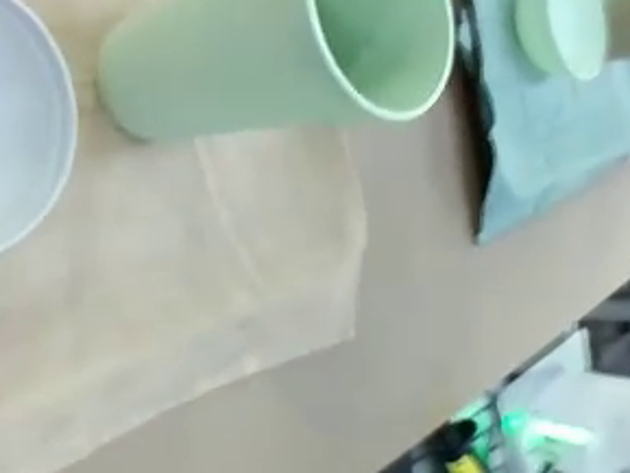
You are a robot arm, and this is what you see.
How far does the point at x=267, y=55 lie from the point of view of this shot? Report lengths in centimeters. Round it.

30 cm

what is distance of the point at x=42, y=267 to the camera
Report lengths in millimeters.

369 mm

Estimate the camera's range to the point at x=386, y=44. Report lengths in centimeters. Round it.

34 cm

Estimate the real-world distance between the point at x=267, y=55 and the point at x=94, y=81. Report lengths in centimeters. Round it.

12 cm

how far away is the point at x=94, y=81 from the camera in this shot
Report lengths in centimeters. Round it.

38 cm

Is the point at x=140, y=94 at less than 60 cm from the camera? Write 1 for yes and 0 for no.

1

